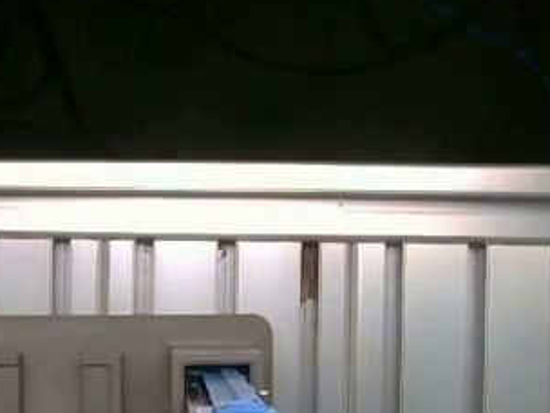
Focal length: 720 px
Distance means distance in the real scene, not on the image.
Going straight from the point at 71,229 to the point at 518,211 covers 0.21 m.
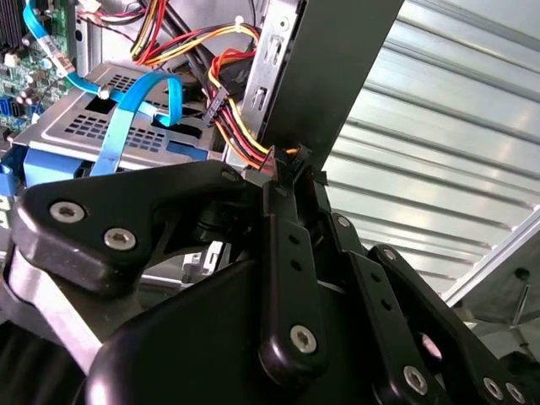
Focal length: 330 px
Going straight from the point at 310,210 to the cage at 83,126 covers 0.17 m.
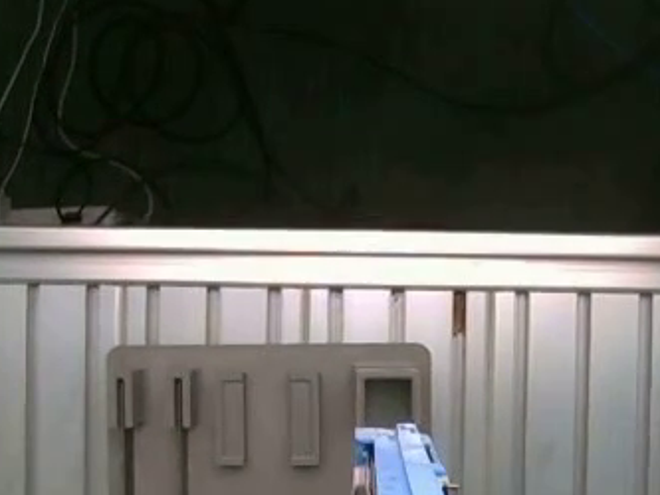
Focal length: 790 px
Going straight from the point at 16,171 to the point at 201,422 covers 1.04 m.
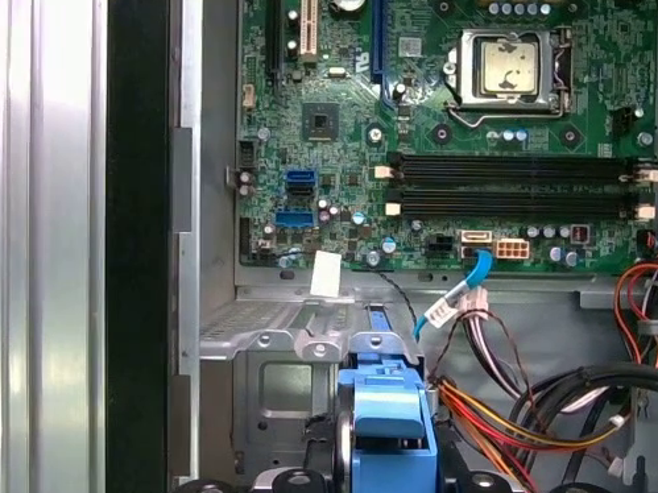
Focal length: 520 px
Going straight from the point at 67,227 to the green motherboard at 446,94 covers 0.25 m.
